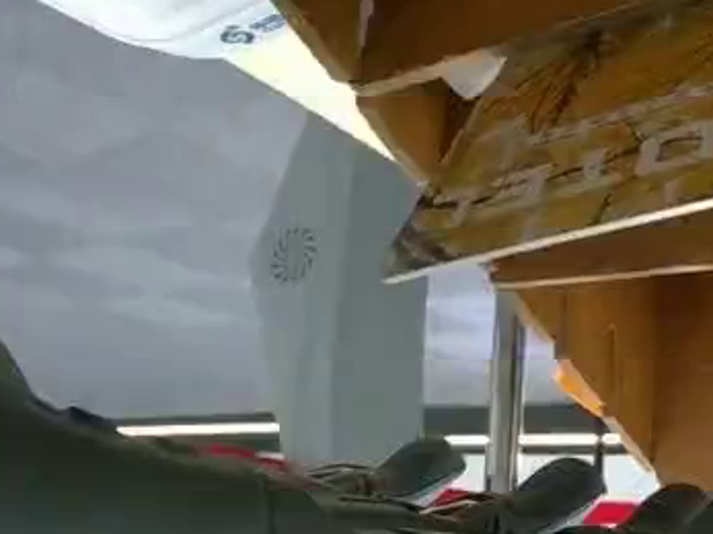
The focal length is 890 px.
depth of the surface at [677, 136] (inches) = 3.6
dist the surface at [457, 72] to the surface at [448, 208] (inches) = 2.3
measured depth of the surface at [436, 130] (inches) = 7.0
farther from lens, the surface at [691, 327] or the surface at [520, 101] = surface at [691, 327]
